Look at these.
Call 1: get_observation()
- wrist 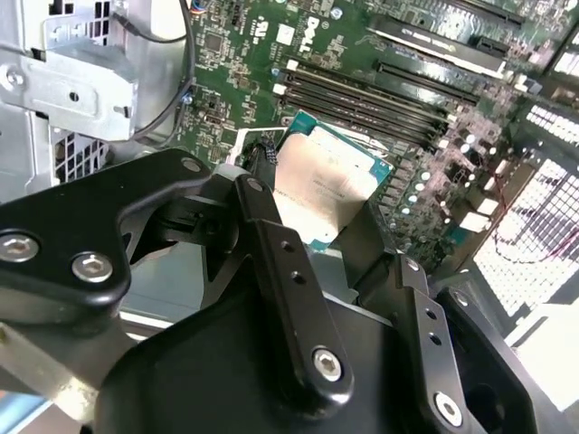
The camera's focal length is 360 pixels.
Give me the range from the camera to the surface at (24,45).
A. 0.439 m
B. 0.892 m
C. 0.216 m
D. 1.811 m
C
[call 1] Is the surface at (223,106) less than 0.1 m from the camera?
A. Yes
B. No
B
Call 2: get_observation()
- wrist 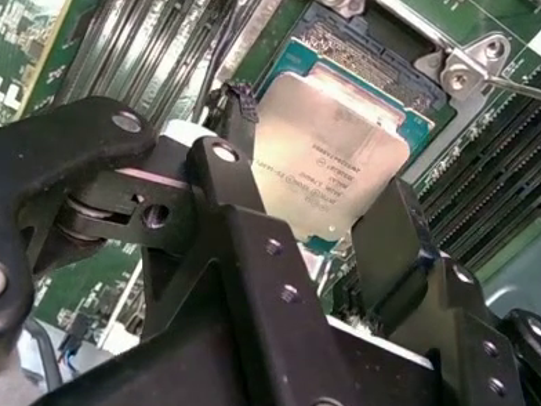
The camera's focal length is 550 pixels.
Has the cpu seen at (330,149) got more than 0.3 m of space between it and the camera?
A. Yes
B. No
B
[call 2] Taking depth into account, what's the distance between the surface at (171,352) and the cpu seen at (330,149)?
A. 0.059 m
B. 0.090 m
B
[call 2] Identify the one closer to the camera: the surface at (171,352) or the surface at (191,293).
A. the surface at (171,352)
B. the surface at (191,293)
A
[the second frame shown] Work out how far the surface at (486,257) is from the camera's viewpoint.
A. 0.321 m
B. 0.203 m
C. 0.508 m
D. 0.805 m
B
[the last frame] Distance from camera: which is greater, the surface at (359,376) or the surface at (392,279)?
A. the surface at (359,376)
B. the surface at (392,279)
B
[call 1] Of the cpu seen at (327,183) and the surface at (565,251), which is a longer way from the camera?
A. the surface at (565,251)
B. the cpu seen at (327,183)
A
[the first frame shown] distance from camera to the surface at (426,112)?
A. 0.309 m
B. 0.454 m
A
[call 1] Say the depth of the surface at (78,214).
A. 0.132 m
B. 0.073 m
B
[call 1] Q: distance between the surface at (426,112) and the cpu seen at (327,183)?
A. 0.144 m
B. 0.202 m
B
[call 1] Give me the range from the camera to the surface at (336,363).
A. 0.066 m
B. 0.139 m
A
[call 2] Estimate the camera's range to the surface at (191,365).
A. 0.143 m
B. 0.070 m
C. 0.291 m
B
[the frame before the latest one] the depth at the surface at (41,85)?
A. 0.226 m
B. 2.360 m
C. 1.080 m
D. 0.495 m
A
